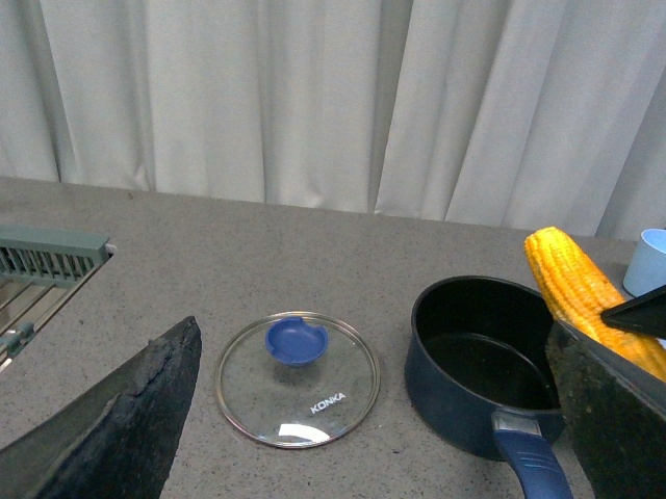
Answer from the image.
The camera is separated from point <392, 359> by 46 centimeters.
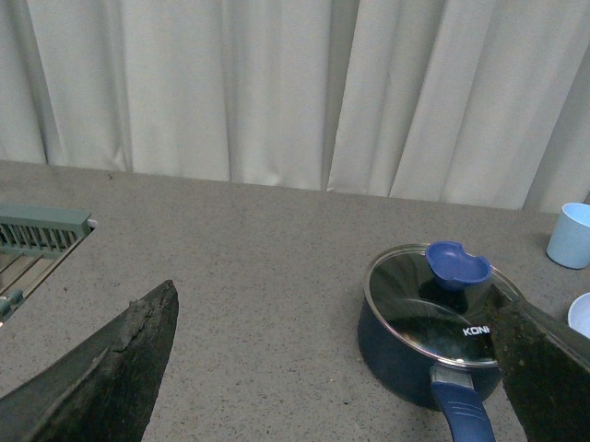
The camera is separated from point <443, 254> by 37 centimeters.
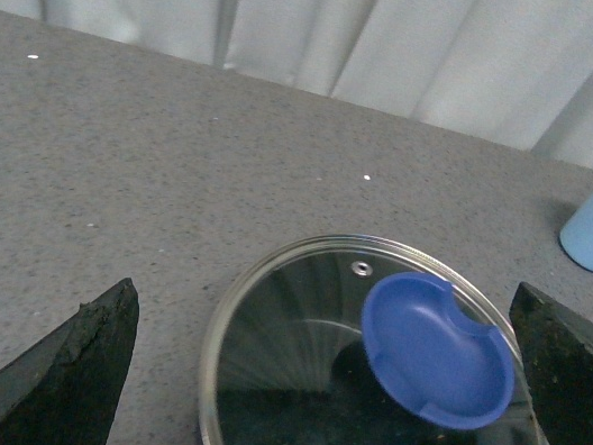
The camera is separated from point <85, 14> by 46 centimeters.
